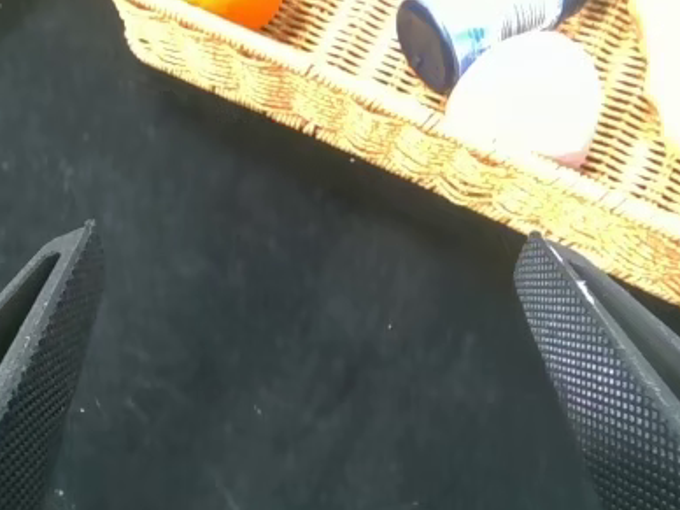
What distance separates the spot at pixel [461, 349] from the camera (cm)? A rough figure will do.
28 cm from the camera.
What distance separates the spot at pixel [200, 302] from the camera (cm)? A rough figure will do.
29 cm from the camera.
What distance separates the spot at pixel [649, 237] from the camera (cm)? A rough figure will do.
25 cm from the camera.
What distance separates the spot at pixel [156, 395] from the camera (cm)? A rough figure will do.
27 cm from the camera.
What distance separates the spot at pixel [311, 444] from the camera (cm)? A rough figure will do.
27 cm from the camera.
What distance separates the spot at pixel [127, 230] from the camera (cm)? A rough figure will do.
30 cm from the camera.
